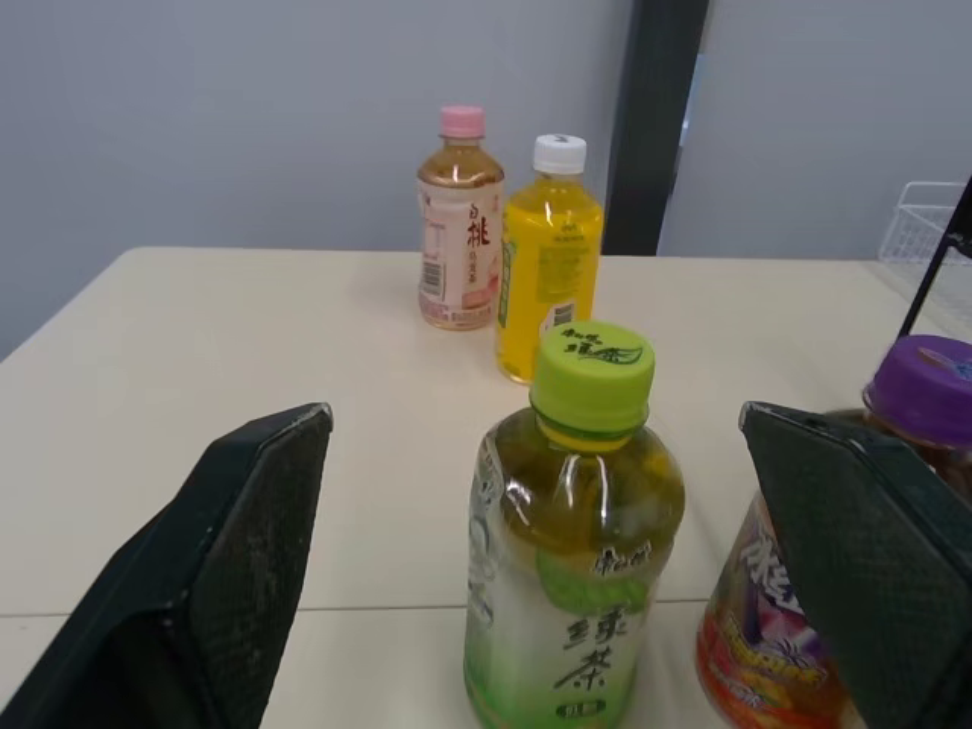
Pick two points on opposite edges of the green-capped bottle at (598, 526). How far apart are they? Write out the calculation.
True span ~ 5.8 cm
Edge pixels: (470, 522), (678, 529)
Apparent span = sqrt((678 - 470)**2 + (529 - 522)**2) = 208 px
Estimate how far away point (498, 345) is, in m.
0.402
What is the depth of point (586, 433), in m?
0.149
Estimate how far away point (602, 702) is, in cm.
19.5
